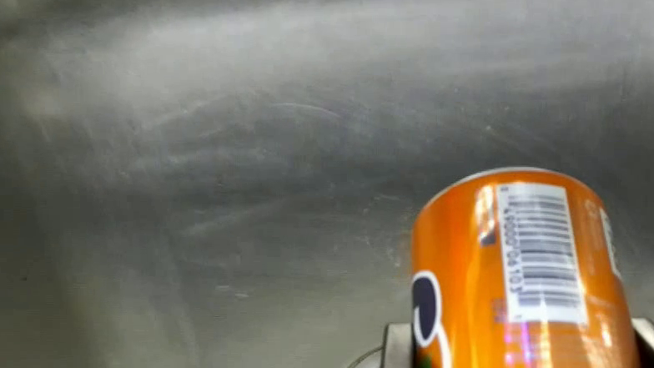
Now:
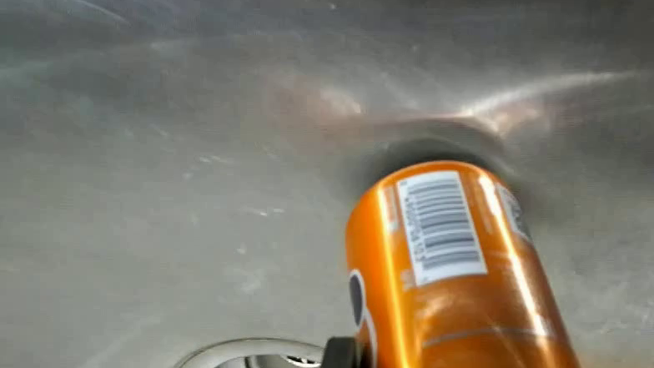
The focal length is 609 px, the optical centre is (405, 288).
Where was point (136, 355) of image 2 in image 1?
[318, 362]
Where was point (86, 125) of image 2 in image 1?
[307, 183]
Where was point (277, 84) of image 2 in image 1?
[422, 142]
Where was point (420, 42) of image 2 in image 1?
[507, 104]
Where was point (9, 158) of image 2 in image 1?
[258, 211]
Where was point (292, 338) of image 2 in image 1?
hidden
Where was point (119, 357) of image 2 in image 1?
[306, 365]
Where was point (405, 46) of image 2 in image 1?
[499, 107]
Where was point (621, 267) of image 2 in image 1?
out of view
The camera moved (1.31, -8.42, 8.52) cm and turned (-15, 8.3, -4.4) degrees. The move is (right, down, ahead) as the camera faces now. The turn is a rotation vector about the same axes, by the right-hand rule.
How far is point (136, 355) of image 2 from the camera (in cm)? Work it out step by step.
Match in image 1: (318, 362)
Lens distortion: small
Without the rotation = (318, 362) rotated by (15, -8.3, 4.4) degrees = (225, 191)
Parallax in y = 191 - 355 = -164 px
Pixels from centre = 191 - 288 = -97 px
Depth = (focal length * move down - pixels from centre * move ahead) / parallax = (609 * (-8.42) - (-97) * 8.52) / (-164) = (-5127.78 - (-826.44)) / (-164) = -4301.34 / (-164) = 26.2 cm
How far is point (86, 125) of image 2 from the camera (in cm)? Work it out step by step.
Match in image 1: (307, 183)
Lens distortion: small
Without the rotation = (307, 183) rotated by (15, -8.3, 4.4) degrees = (216, -13)
Parallax in y = -13 - 125 = -138 px
Pixels from centre = -13 - 288 = -301 px
Depth = (focal length * move down - pixels from centre * move ahead) / parallax = (609 * (-8.42) - (-301) * 8.52) / (-138) = (-5127.78 - (-2564.52)) / (-138) = -2563.26 / (-138) = 18.6 cm
